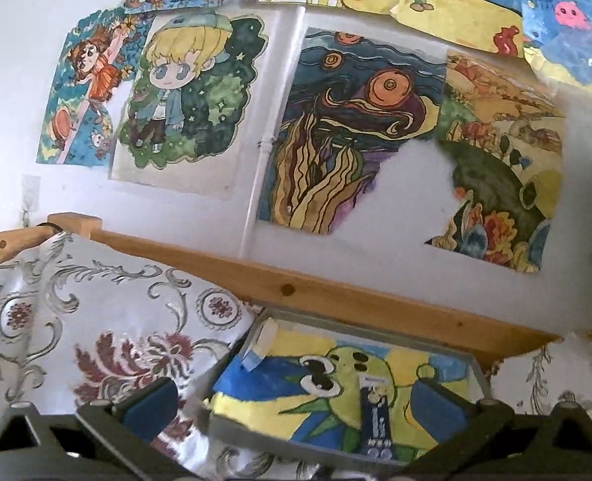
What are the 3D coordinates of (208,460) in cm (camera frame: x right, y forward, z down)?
(-9.6, 33.2, 23.3)

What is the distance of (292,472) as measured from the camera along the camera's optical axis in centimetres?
31.9

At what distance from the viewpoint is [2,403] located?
0.25 meters

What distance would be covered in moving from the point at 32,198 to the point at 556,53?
3.824 ft

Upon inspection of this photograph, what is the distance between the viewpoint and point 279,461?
335mm

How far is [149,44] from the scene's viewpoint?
0.62 m

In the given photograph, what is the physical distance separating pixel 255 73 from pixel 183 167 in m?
0.21

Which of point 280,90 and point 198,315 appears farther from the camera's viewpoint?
point 280,90

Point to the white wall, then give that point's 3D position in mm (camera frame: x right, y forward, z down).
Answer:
[390, 207], at (158, 598, -58)

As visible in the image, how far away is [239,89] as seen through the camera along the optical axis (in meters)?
0.61

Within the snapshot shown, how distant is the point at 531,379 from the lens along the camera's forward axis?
1.355ft

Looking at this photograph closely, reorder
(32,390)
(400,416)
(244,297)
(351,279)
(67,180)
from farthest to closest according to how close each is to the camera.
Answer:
(67,180)
(351,279)
(244,297)
(400,416)
(32,390)

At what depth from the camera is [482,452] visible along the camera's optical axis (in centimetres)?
6.3

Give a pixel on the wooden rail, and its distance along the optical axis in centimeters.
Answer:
(341,296), 55.4 centimeters

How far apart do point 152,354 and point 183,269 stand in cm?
20.5

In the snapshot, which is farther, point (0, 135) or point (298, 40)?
point (0, 135)

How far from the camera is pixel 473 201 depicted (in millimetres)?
578

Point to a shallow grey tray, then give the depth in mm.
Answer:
(479, 369), 484 mm

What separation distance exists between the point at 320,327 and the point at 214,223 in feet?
0.85

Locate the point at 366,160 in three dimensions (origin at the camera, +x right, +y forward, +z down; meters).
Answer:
(0.117, 0.596, -0.136)

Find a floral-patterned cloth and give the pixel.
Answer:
(46, 325)
